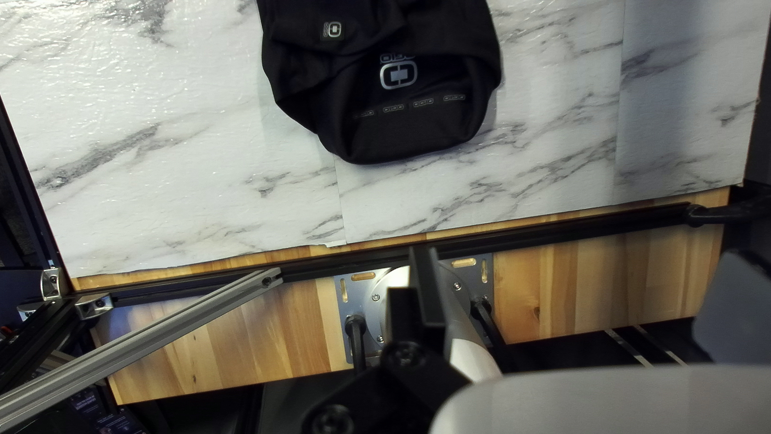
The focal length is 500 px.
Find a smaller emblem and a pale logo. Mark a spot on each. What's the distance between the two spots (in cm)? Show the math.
Smaller emblem: pixel (331, 29), depth ≈ 44.0 cm
Pale logo: pixel (398, 73), depth ≈ 48.0 cm
Difference across the image ≈ 6.6 cm
Depth difference = 48.0 − 44.0 = 4.0 cm
Total distance = √(difference across the image² + depth difference²) = √(6.6² + 4.0²) = 7.7 cm
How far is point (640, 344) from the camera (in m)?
0.999
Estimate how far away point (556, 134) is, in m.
0.530
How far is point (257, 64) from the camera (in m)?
0.481
